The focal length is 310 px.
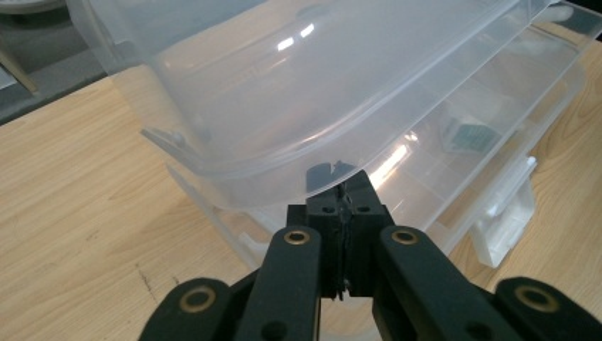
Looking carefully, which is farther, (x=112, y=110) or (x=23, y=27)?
(x=23, y=27)

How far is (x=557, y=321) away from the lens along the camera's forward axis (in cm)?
5.0

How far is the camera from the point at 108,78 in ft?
1.343

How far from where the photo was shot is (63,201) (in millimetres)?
309

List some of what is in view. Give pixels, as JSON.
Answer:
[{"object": "clear domed lid", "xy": [284, 91]}]

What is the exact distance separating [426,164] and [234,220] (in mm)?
209

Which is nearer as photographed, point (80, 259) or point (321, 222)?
point (321, 222)

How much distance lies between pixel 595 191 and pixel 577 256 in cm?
8.4

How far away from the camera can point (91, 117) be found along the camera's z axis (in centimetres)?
37.1

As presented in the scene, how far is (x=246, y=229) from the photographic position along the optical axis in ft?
0.960

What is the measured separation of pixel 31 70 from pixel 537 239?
1.795m

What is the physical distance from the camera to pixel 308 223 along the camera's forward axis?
84mm

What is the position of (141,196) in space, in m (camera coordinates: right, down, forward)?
(-0.162, 0.026, 0.311)

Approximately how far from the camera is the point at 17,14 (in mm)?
1532

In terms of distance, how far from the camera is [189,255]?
0.278 meters

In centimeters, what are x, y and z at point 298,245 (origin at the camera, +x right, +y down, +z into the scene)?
(-0.1, 1.7, 7.2)

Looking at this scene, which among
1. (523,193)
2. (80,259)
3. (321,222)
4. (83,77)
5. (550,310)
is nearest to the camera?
(550,310)

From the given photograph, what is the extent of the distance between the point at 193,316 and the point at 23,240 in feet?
1.111
